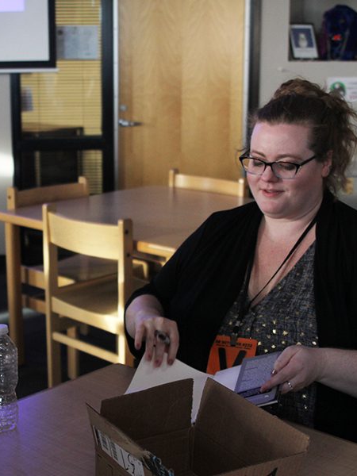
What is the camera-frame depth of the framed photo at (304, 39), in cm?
535.2
